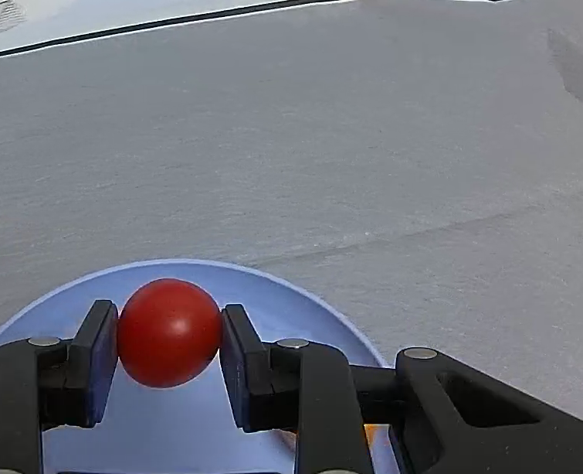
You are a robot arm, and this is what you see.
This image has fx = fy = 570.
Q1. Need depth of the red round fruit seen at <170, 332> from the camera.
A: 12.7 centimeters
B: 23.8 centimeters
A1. A

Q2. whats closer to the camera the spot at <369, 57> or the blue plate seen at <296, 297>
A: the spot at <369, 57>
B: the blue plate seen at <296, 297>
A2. B

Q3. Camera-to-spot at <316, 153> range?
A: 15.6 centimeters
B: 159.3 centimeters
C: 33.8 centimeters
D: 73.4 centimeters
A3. C

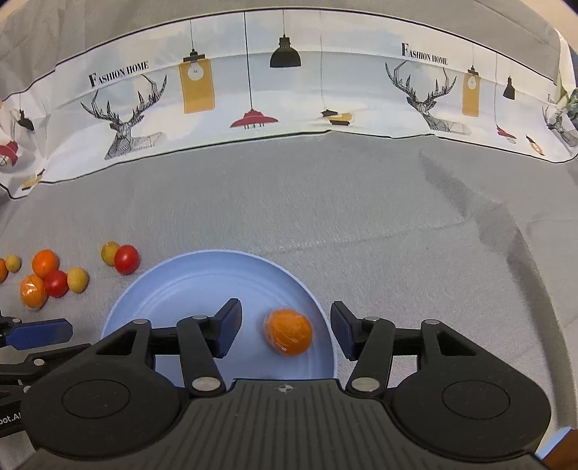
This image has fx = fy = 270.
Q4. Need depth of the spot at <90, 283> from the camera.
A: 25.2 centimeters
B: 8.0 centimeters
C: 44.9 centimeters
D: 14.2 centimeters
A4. A

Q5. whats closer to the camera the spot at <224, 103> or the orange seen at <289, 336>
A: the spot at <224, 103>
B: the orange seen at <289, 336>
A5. B

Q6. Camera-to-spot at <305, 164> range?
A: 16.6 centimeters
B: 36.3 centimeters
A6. B

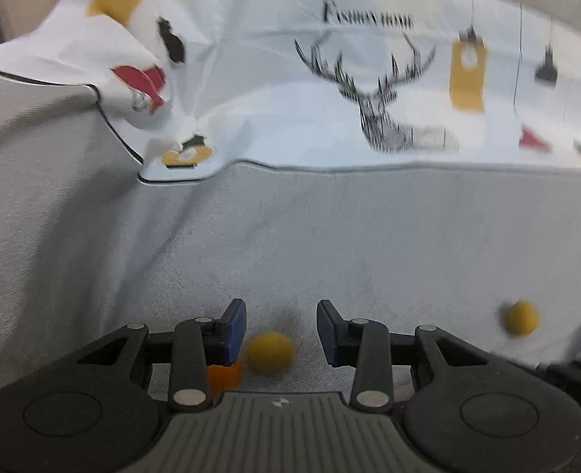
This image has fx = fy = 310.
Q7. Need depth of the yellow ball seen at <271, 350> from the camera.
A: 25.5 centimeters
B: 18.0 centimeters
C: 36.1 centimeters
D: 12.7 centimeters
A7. B

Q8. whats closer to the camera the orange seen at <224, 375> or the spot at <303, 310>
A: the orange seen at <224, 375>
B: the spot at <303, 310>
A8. A

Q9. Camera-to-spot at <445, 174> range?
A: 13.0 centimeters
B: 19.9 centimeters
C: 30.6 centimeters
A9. C

